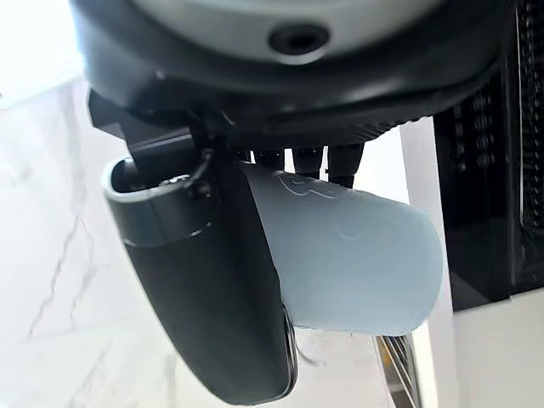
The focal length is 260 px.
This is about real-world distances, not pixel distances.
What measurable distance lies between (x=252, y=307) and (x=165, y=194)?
3.8 centimetres

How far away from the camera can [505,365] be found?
0.418m

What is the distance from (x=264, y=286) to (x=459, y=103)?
331 mm

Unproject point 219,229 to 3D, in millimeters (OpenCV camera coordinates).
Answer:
(-12, 4, 59)

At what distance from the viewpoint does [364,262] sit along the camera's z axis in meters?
0.096

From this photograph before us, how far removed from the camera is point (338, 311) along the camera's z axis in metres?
0.096

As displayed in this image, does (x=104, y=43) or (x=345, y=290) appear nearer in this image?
(x=104, y=43)

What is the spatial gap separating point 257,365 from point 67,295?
823 mm

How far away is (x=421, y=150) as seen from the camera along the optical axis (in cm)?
27.4

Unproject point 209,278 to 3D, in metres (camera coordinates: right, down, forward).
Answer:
(-0.015, 0.016, 0.062)

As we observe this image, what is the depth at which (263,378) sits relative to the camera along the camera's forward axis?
0.081 meters

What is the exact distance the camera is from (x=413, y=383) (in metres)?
0.485

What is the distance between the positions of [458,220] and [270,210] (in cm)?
34.0

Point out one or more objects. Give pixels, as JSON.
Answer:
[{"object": "cup", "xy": [348, 264]}]

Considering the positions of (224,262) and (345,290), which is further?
(345,290)

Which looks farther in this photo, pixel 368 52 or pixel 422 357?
pixel 422 357

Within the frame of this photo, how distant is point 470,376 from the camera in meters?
0.425

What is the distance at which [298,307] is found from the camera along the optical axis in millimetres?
92
